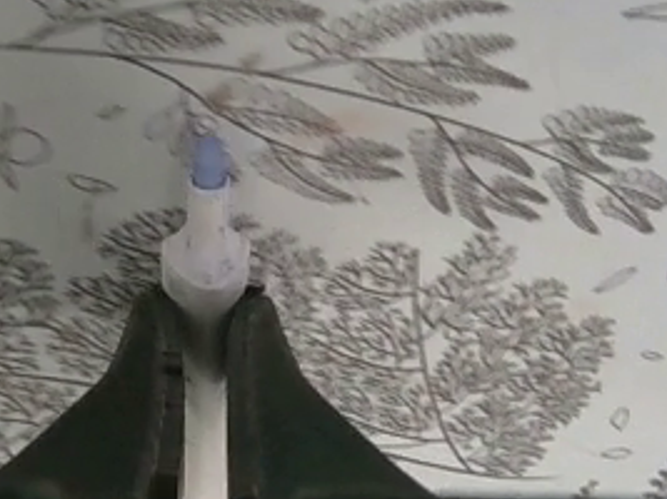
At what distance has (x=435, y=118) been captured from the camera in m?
0.139

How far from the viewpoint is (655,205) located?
16.4 centimetres

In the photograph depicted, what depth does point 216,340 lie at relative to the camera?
119 mm

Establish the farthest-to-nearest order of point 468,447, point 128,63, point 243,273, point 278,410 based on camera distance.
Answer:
point 468,447
point 243,273
point 128,63
point 278,410

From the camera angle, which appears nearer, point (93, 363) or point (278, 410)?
point (278, 410)

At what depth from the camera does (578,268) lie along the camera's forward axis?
16.9 cm

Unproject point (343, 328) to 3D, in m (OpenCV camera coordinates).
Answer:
(0.001, 0.013, 0.165)

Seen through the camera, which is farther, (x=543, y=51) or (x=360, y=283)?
(x=360, y=283)

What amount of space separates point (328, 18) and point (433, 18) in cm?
1.4

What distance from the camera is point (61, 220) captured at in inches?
5.28

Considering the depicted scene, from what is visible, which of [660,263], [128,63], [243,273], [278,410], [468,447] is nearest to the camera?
[278,410]

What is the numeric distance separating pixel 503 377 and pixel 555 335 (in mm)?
12

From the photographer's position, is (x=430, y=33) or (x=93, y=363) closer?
(x=430, y=33)

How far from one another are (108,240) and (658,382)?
11.5 centimetres

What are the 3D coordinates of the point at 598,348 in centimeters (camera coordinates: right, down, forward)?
(4.7, 1.8, 18.6)

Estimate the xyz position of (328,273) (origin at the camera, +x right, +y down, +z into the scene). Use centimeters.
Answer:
(-0.1, 0.4, 15.5)

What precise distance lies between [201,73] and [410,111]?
0.031 m

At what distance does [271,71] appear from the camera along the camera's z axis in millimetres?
127

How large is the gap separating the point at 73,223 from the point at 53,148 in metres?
0.013

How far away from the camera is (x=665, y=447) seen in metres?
0.216

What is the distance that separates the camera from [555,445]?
205mm

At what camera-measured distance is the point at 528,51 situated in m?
0.135

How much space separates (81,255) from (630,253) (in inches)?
3.57
